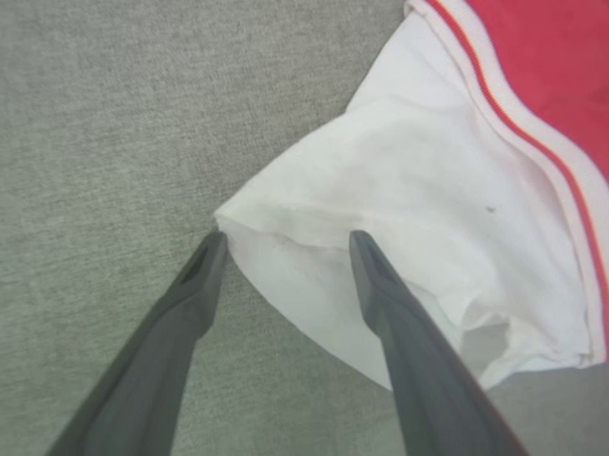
Q: What's the z-distance of the spot at pixel [225, 45] from the camera?
A: 10.9 cm
Q: Depth-wise, which is further back, the spot at pixel [401, 342] or the spot at pixel [332, 78]?
A: the spot at pixel [332, 78]
Q: I need to know: is the spot at pixel [585, 88] nearer the camera than the spot at pixel [142, 61] is? Return a boolean.
A: false
Q: Straight-line distance, the spot at pixel [401, 342] to the spot at pixel [225, 45]?
A: 11.2 cm
Q: How much is the distance from the spot at pixel [585, 88] to the spot at pixel [276, 261]?
A: 14.8 cm
